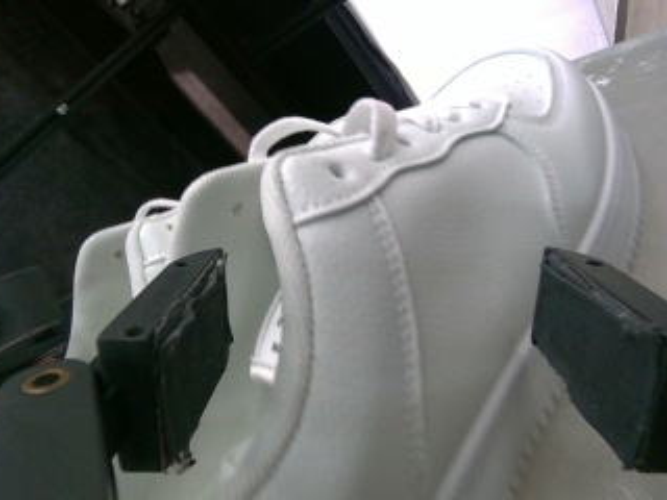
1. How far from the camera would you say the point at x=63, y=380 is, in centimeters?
6.3 cm
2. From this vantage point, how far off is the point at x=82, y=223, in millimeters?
1166 mm
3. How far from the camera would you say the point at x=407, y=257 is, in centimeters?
11.1 cm
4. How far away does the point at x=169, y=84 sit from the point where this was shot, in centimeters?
135.8 cm
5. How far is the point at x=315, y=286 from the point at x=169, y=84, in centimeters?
143.5 cm
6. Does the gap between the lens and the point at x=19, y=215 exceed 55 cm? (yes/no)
yes
